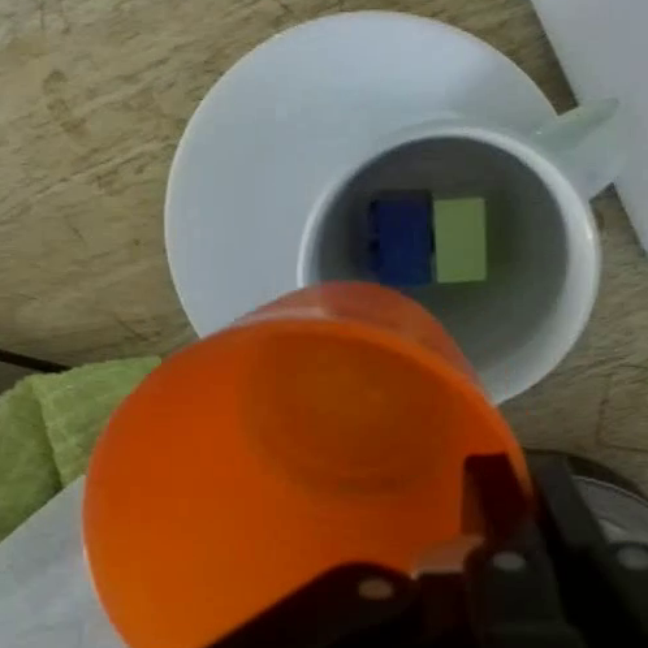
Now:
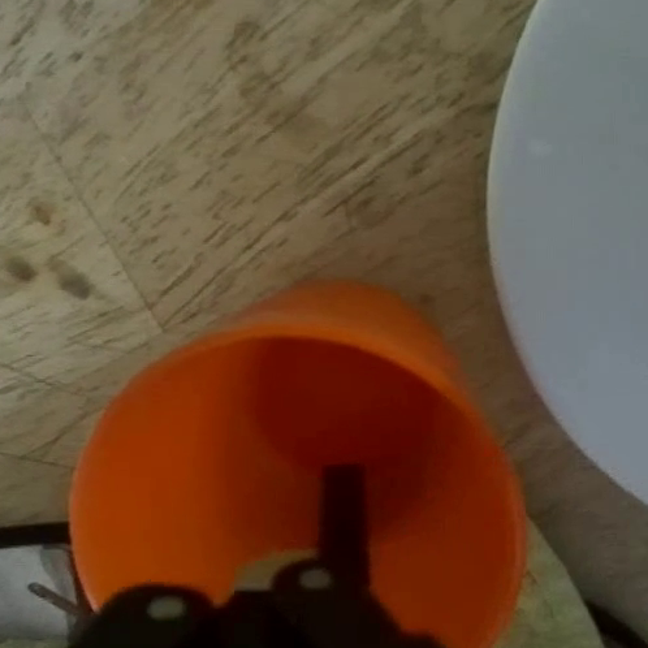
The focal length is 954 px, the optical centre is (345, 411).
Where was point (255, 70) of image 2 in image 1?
[58, 98]
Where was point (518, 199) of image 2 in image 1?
[185, 199]
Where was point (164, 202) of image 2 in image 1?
out of view
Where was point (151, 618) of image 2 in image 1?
on the gripper
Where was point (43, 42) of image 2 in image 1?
out of view
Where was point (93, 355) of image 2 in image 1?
out of view
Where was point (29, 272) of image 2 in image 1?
out of view
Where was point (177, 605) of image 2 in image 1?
on the gripper
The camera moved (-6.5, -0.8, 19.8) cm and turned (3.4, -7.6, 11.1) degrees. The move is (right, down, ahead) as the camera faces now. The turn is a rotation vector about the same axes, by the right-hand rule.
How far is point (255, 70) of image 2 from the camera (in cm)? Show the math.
Match in image 1: (58, 98)
Lens distortion: small
Corrected for the turn = (58, 98) rotated by (-3.4, 7.6, -11.1) degrees = (148, 214)
Disparity in y = 214 - 70 = 144 px
Pixels from centre = 214 - 411 = -197 px
Depth = (focal length * move down - pixels from centre * move ahead) / disparity = (954 * (-0.8) - (-197) * 19.8) / 144 = (-763.2 - (-3900.6)) / 144 = 3137.4 / 144 = 21.8 cm
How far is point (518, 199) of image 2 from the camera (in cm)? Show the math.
Match in image 1: (185, 199)
Lens distortion: small
Corrected for the turn = (185, 199) rotated by (-3.4, 7.6, -11.1) degrees = (282, 282)
Disparity in x = 282 - 518 = -236 px
Pixels from centre = 282 - 345 = -63 px
Depth = (focal length * move right - pixels from centre * move ahead) / disparity = (954 * (-6.5) - (-63) * 19.8) / (-236) = (-6201 - (-1247.4)) / (-236) = -4953.6 / (-236) = 21.0 cm
